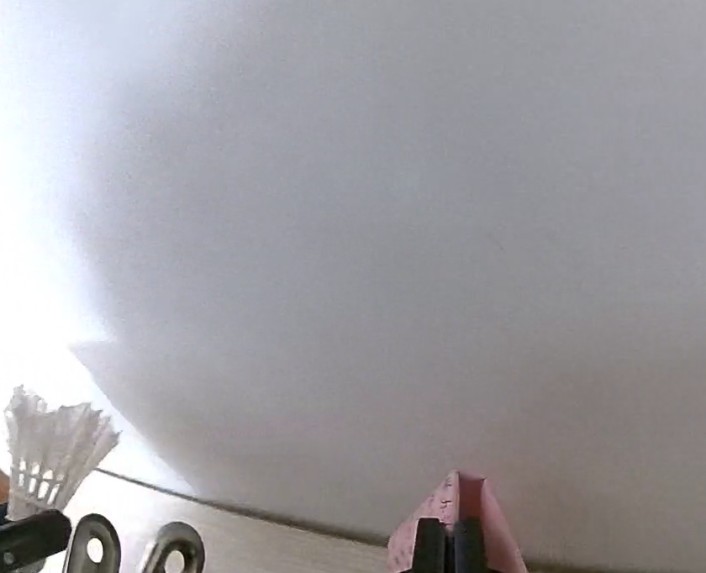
> At what distance from the camera does point (214, 228) appear in mm?
192 millimetres
> what depth is point (263, 455) at
I need it in mm.
299 millimetres
> need distance point (42, 198) to point (55, 313)
I need it in mm.
93 millimetres
> Compute the norm of the vector from point (214, 228) to point (121, 202). I need it in mm.
47 millimetres
> Is point (42, 198) nearer than 100 millimetres to the camera or not?
no
> Let me know the depth of point (121, 202). I need it in mm.
200 millimetres
> How far does point (181, 430) sit from point (92, 222) in mm?
158 millimetres
